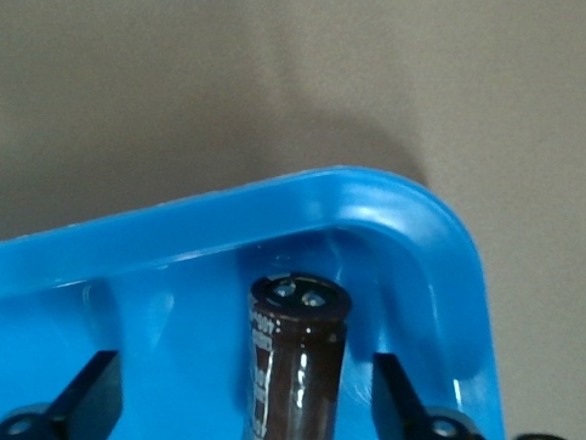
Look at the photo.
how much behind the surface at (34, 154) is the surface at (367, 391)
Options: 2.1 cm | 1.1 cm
2.1 cm
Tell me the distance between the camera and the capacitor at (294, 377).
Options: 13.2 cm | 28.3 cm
13.2 cm
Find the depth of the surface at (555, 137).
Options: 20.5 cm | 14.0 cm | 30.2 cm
14.0 cm
